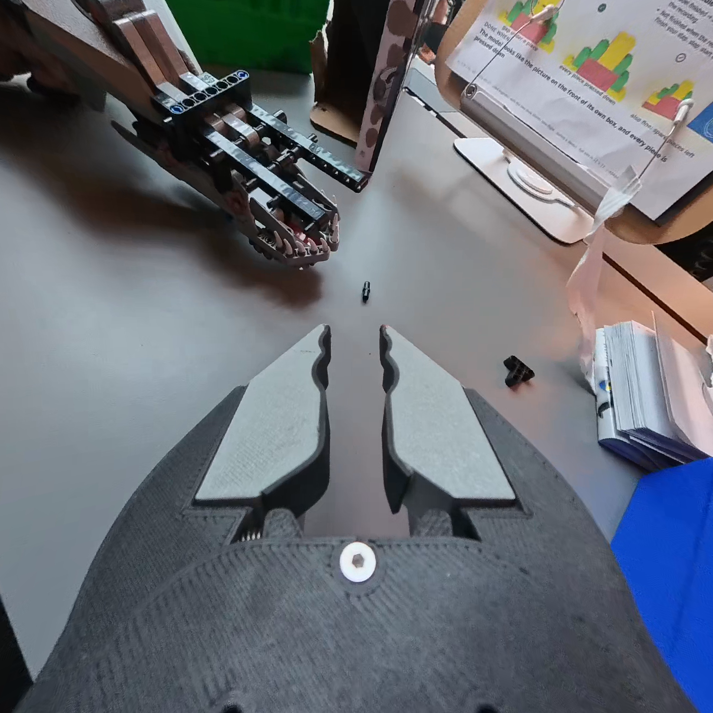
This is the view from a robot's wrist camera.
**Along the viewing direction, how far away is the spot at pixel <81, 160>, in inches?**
8.4

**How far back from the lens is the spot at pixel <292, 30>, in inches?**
13.9

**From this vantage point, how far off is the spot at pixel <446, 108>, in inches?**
19.9

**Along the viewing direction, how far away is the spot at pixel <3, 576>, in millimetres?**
107

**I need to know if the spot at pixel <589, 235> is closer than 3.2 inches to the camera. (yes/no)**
No

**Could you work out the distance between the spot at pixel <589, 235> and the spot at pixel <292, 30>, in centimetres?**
40.9

